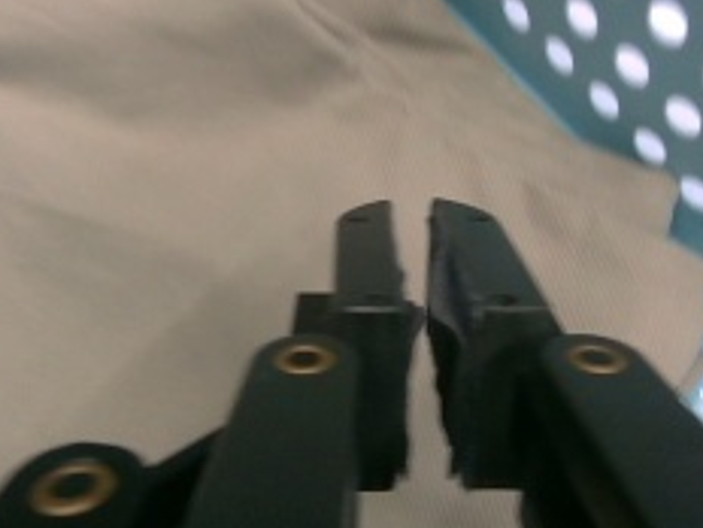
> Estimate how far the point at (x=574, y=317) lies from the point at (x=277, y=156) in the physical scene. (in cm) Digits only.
9.0
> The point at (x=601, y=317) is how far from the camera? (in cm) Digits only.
16.4
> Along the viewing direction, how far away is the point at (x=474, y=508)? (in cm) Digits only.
15.9
